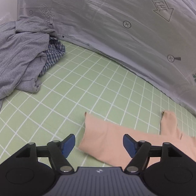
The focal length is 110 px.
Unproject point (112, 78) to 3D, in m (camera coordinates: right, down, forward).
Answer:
(0.047, -0.065, 0.360)

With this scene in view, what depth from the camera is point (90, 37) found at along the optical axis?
42.5 centimetres

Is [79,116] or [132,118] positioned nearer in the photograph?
[79,116]

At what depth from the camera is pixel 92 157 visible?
0.197 m

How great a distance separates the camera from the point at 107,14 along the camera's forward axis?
31.9 cm

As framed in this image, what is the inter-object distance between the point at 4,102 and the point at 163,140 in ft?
1.404

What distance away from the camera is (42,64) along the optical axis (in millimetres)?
292

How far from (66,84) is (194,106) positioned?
0.511 meters

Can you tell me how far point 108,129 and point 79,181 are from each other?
7.93 inches

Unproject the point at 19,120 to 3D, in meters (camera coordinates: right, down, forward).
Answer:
(-0.175, 0.045, 0.202)

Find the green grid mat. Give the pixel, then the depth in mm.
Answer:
(63,105), 254 mm

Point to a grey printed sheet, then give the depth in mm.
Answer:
(129, 38), 349 mm

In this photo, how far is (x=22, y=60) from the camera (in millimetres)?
245

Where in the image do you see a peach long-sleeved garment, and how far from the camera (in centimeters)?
(111,135), 23.4 centimeters

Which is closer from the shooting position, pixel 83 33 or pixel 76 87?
pixel 76 87

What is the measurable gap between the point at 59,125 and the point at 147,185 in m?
0.211

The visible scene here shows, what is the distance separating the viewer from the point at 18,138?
178 millimetres

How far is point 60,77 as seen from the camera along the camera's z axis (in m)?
0.308

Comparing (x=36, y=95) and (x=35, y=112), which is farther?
(x=36, y=95)

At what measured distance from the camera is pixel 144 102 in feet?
1.067
